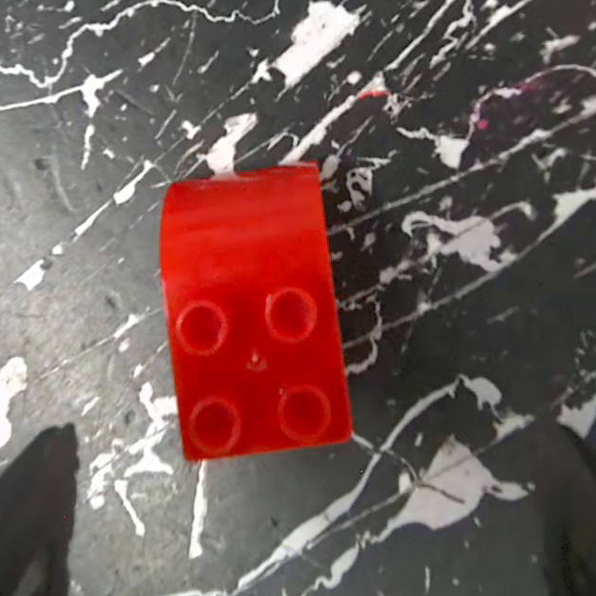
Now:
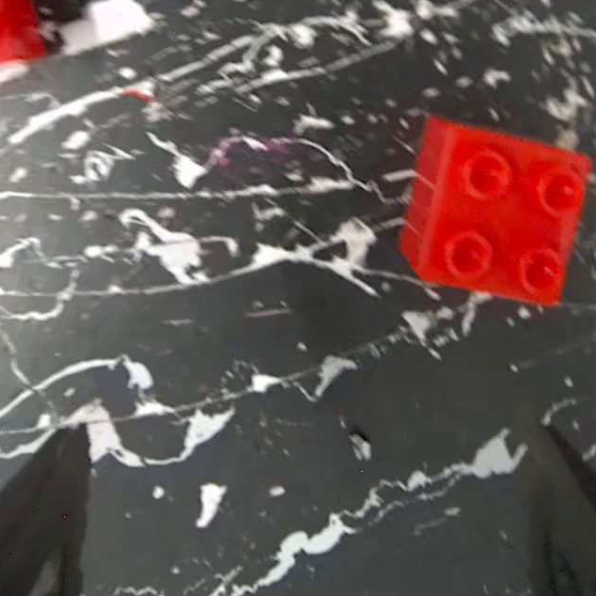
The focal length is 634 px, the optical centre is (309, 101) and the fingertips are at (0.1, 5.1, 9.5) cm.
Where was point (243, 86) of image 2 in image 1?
[472, 39]
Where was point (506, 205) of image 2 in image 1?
out of view
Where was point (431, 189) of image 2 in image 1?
out of view
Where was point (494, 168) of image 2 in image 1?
out of view
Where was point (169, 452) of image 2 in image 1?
[550, 467]
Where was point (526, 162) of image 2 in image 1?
out of view
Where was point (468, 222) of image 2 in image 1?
out of view
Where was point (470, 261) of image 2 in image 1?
out of view
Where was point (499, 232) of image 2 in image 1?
out of view
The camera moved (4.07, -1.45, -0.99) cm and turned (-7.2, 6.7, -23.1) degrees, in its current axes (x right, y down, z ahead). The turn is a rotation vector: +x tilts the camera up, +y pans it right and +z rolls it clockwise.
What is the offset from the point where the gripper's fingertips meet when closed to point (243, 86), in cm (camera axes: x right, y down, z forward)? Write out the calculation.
Same point in image 1: (472, 39)
Lens distortion: small
Without the rotation = (472, 39) rotated by (7.2, -6.7, 23.1) degrees = (425, 16)
Parallax in x = 425 - 243 = 182 px
Pixels from centre = 425 - 309 = 116 px
Depth = (focal length · move right - pixels from centre · move ahead) / parallax = (634 · 4.07 - 116 · (-0.99)) / 182 = (2580.38 - (-114.84)) / 182 = 2695.22 / 182 = 14.8 cm
Right of the camera = (x - centre x) · depth / focal length = (243 - 309) · 14.8 / 634 = -1.5 cm
Down from the camera = (y - centre y) · depth / focal length = (86 - 101) · 14.8 / 634 = -0.4 cm
From the fingertips = (right, down, depth) - fingertips = (-1.5, -0.4, 14.8) - (0.1, 5.1, 9.5) = (-1.6, -5.5, 5.3) cm
Would closing now pinch that exact spot? no
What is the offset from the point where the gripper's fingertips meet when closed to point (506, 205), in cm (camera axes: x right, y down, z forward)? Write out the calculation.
Same point in image 1: out of view, so can't triangulate
Depth ≈ 13.5 cm
Right of the camera = (x - centre x) · depth / focal length = (506 - 309) · 13.5 / 634 = 4.2 cm
Down from the camera = (y - centre y) · depth / focal length = (205 - 101) · 13.5 / 634 = 2.2 cm
From the fingertips = (right, down, depth) - fingertips = (4.2, 2.2, 13.5) - (0.1, 5.1, 9.5) = (4.1, -2.9, 4.0) cm
Would closing now pinch that exact spot? no
